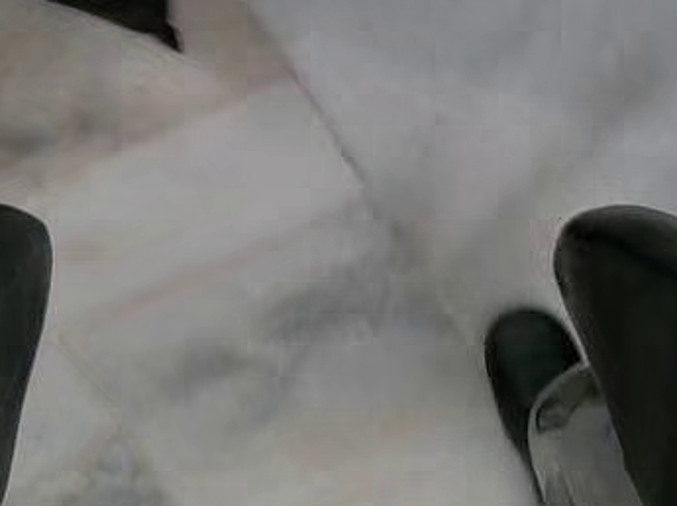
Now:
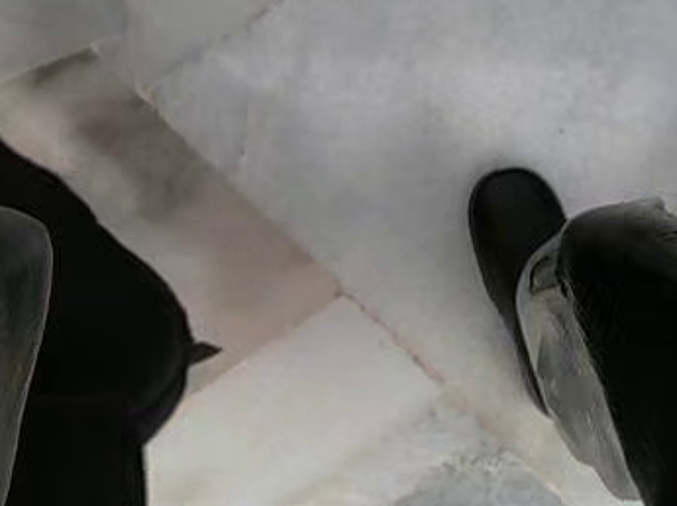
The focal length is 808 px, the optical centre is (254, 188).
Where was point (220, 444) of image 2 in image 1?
[130, 206]
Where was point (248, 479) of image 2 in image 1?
[149, 247]
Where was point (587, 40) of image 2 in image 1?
out of view
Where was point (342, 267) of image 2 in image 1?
[294, 50]
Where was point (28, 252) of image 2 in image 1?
on the gripper
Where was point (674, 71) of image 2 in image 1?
out of view
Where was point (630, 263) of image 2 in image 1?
on the gripper
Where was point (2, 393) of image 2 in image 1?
on the gripper
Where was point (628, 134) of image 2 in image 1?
out of view
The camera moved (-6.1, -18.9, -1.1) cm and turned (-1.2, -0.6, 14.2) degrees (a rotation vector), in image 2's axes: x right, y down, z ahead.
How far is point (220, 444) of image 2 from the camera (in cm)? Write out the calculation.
In image 1: (130, 206)
Lens distortion: small
Without the rotation = (130, 206) rotated by (1.2, 0.6, -14.2) degrees = (145, 218)
Disparity in y = 218 - 444 = -226 px
Pixels from centre = 218 - 188 = 30 px
Depth = (focal length * move down - pixels from centre * move ahead) / disparity = (808 * (-18.9) - 30 * (-1.1)) / (-226) = (-15271.2 - (-33)) / (-226) = -15238.2 / (-226) = 67.4 cm
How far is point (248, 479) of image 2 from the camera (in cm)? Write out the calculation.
In image 1: (149, 247)
Lens distortion: small
Without the rotation = (149, 247) rotated by (1.2, 0.6, -14.2) degrees = (173, 253)
Disparity in y = 253 - 479 = -226 px
Pixels from centre = 253 - 188 = 65 px
Depth = (focal length * move down - pixels from centre * move ahead) / disparity = (808 * (-18.9) - 65 * (-1.1)) / (-226) = (-15271.2 - (-71.5)) / (-226) = -15199.7 / (-226) = 67.3 cm
